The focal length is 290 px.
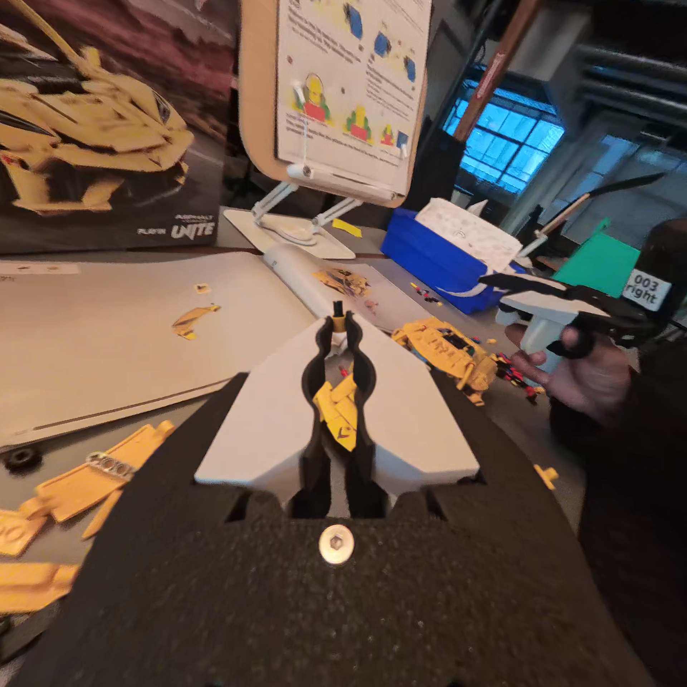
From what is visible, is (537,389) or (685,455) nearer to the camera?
(685,455)

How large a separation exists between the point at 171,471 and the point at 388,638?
0.053 m

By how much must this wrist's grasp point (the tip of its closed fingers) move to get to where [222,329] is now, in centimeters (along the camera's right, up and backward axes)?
(-11.8, -0.1, -12.9)

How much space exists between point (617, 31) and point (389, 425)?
257.61 inches

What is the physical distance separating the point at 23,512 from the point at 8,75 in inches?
11.38

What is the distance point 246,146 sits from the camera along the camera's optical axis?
333 millimetres

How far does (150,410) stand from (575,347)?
14.36 inches

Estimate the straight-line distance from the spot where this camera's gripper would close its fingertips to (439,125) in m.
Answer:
0.830

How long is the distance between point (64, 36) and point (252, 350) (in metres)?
0.268

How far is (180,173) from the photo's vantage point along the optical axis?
0.323 m

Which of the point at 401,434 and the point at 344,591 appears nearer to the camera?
the point at 344,591

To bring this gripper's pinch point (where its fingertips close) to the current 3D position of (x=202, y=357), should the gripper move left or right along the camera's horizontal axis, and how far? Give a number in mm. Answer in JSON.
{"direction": "left", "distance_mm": 123}

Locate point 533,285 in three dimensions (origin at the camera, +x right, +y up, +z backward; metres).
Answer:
(0.201, 0.061, -0.304)

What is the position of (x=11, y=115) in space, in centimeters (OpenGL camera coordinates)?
(-24.5, 16.9, -21.3)

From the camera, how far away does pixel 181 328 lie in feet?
0.876

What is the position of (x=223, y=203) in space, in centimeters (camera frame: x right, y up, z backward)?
(-91.9, 106.9, -220.0)

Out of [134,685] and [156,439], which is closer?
[134,685]

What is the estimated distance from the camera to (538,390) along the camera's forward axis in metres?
0.458

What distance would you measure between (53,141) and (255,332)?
0.221 metres

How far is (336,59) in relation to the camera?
0.371m

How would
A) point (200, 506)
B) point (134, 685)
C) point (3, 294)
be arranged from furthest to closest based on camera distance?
point (3, 294) → point (200, 506) → point (134, 685)

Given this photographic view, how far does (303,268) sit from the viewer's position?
0.388 metres

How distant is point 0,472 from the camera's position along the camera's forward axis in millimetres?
150

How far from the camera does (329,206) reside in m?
2.414

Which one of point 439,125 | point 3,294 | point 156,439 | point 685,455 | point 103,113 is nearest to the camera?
point 156,439

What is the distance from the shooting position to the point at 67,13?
0.679 ft

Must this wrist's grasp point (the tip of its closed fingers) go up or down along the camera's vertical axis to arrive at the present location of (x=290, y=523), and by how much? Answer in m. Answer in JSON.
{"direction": "down", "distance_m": 0.047}
